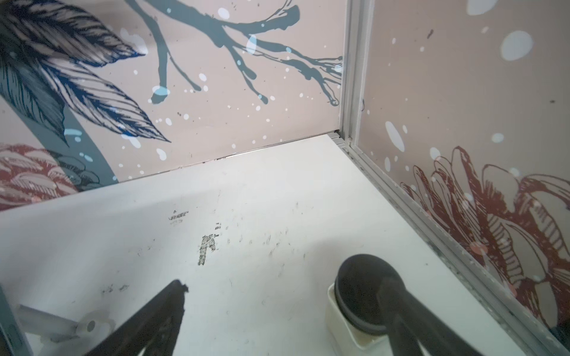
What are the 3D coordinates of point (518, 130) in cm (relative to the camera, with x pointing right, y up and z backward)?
(23.4, 4.2, -19.8)

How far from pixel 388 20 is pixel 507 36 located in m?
0.186

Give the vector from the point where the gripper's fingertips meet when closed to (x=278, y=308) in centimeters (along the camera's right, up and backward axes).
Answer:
(-0.6, -8.5, -12.5)

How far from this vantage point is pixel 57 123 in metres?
0.391

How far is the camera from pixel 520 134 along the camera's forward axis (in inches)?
7.78

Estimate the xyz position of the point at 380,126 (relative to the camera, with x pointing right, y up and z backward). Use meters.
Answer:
(0.203, 0.097, -0.419)

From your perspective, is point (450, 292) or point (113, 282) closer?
point (450, 292)

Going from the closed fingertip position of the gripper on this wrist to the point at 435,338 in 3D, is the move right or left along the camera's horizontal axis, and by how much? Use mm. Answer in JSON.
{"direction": "right", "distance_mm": 47}

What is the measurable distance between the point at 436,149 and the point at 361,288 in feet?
0.876

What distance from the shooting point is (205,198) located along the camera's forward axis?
14.51 inches

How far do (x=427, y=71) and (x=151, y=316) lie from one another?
37.6 cm

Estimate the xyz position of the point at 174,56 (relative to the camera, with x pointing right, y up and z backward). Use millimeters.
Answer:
(-207, 212, -380)

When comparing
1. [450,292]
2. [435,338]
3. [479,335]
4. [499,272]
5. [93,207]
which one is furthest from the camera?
[93,207]

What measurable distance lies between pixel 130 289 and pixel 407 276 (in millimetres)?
338

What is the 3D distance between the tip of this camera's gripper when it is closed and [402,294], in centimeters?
5.0

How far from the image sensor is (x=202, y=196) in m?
0.375

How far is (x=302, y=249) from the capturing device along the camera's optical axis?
0.271 meters

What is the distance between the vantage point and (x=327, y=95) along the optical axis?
481 mm

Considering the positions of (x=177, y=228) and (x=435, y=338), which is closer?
(x=435, y=338)

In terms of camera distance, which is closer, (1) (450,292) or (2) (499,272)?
(1) (450,292)

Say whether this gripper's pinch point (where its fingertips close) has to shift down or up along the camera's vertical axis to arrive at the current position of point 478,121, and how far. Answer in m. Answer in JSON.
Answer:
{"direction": "up", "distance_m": 0.110}

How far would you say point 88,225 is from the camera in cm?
34.9

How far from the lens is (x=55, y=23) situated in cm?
32.2

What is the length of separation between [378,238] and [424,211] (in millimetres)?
143

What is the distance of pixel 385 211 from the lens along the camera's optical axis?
0.300 m

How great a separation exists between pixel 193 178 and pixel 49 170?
311 mm

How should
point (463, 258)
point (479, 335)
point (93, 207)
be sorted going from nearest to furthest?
point (479, 335), point (463, 258), point (93, 207)
